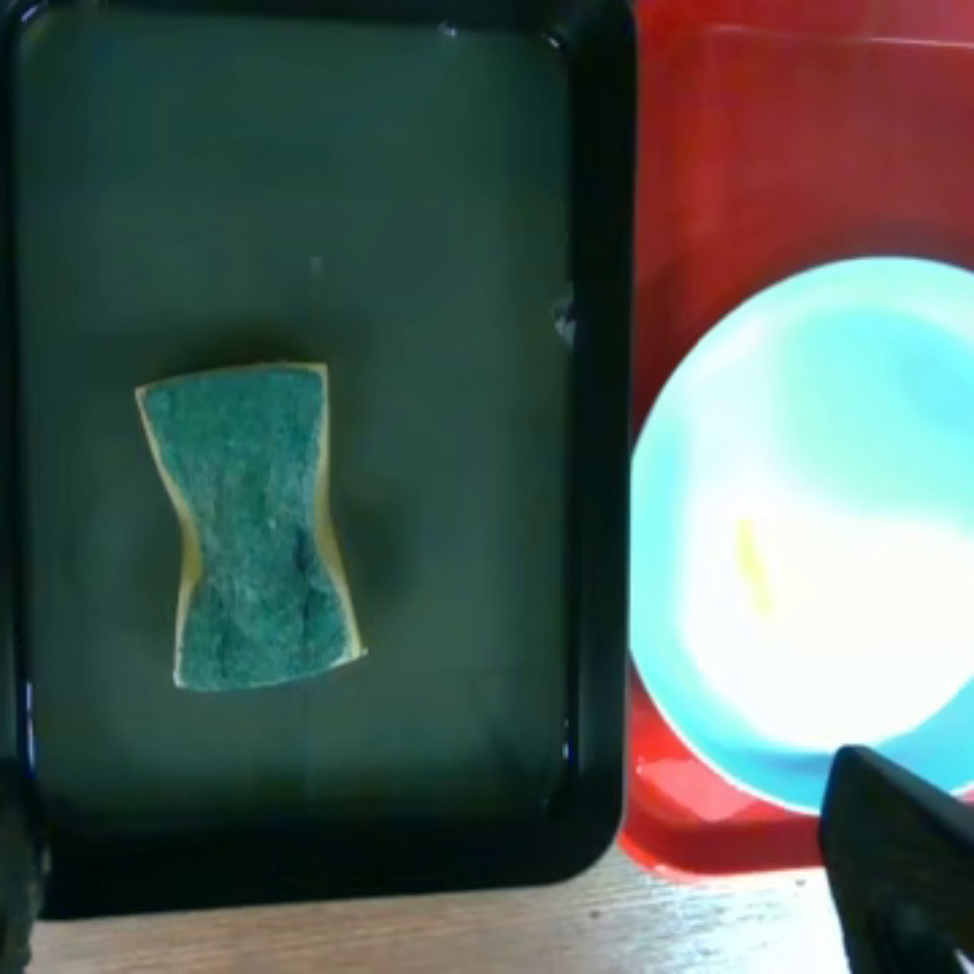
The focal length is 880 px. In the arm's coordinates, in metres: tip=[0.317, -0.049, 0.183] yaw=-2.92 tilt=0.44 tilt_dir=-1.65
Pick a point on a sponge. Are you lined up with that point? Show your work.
Sponge: at (250, 528)
Where the gripper would land: (356, 568)
Error right in the image ~ -0.031 m
Error up in the image ~ 0.015 m
Image right, in the arm's axes = (cos(yaw), sin(yaw)) = (cos(-2.92), sin(-2.92)) = (-0.976, -0.220)
Image up, in the arm's axes = (-sin(yaw), cos(yaw)) = (0.220, -0.976)
Move = error right * image right + error up * image up = -0.031 * (-0.976, -0.220) + 0.015 * (0.220, -0.976) = (0.034, -0.008) m
Target = tip + move = (0.317, -0.049) + (0.034, -0.008) = (0.351, -0.057) m
Distance to move = sqrt(0.034**2 + (-0.008)**2) = 0.035 m
Lined up (within 0.02 m)? 0.035 >= 0.02, so no
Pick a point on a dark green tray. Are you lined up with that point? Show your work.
Dark green tray: at (601, 407)
Where the gripper would land: (356, 568)
Error right in the image ~ 0.074 m
Error up in the image ~ 0.052 m
Image right, in the arm's axes = (cos(yaw), sin(yaw)) = (cos(-2.92), sin(-2.92)) = (-0.976, -0.220)
Image up, in the arm's axes = (-sin(yaw), cos(yaw)) = (0.220, -0.976)
Move = error right * image right + error up * image up = 0.074 * (-0.976, -0.220) + 0.052 * (0.220, -0.976) = (-0.061, -0.067) m
Target = tip + move = (0.317, -0.049) + (-0.061, -0.067) = (0.256, -0.116) m
Distance to move = sqrt((-0.061)**2 + (-0.067)**2) = 0.091 m
Lined up (within 0.02 m)? 0.091 >= 0.02, so no
